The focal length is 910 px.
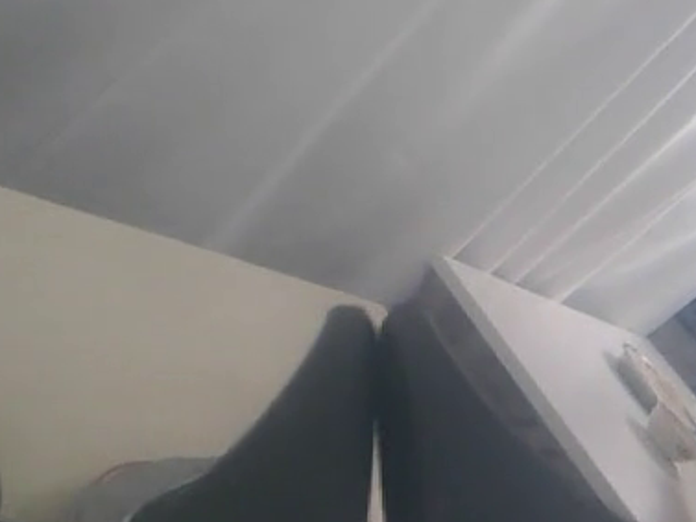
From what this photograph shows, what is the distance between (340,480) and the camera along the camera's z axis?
0.08 metres

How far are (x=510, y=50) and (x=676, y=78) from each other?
48.6 centimetres

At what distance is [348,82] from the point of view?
47.38 inches

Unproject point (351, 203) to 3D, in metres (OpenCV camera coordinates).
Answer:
(0.006, -0.088, 1.409)

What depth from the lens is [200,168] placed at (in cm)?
118.5

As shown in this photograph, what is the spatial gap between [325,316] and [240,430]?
29.8cm

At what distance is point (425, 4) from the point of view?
116.5 cm

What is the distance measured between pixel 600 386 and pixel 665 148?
50.4cm

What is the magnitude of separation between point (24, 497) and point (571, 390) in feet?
4.24

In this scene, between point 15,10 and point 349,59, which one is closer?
point 15,10

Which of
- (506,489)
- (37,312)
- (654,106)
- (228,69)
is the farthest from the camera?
(654,106)

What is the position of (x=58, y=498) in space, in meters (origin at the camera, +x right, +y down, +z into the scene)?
(-0.155, 0.126, 0.520)

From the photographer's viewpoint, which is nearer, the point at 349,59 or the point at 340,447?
the point at 340,447

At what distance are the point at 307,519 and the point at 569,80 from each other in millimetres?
1472

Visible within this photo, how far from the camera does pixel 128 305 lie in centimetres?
71.0

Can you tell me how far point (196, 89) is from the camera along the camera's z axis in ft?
3.54

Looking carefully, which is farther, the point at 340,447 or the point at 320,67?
the point at 320,67

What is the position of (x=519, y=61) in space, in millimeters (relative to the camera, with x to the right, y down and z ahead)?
(263, -304, 1357)

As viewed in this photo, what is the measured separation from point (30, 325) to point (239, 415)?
7.18 inches

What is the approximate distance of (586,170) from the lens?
67.74 inches

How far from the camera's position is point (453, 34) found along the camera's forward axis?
123.5cm

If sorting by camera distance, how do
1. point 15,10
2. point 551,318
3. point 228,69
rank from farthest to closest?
point 551,318 > point 228,69 > point 15,10

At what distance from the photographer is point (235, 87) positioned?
3.643 ft
